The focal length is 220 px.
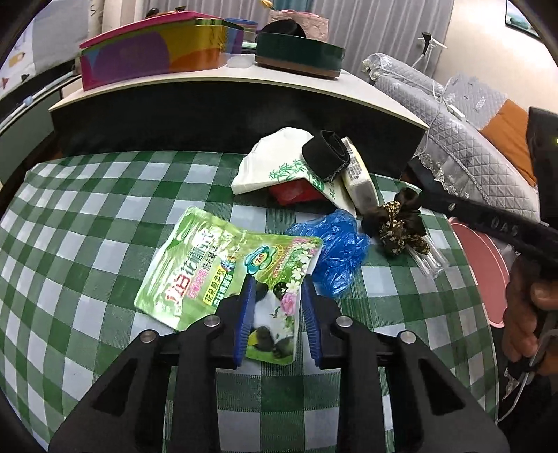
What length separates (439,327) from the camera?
14.5 cm

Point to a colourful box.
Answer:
(153, 52)

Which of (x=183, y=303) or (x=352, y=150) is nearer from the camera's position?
(x=183, y=303)

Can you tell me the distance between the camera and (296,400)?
10.4cm

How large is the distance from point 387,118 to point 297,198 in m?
0.158

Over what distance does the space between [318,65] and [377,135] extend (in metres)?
0.131

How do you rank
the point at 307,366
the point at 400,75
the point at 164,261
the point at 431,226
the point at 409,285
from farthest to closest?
the point at 400,75 → the point at 431,226 → the point at 409,285 → the point at 164,261 → the point at 307,366

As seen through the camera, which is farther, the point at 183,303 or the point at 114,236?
the point at 114,236

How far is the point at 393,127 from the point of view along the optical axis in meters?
0.223

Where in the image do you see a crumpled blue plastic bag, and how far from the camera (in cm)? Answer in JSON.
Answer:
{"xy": [338, 251], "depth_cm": 15.1}

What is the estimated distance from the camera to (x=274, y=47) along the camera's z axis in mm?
221

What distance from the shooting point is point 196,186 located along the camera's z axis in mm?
209

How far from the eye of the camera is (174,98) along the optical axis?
0.193m

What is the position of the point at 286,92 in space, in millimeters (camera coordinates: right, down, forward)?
(8, -145, 199)

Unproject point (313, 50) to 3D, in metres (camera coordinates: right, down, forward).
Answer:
(0.047, -0.242, 0.217)

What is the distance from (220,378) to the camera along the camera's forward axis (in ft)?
0.350

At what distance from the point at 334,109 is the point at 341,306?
8.06 inches

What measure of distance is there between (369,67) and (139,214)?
1746 millimetres

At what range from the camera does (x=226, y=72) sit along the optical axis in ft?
0.661
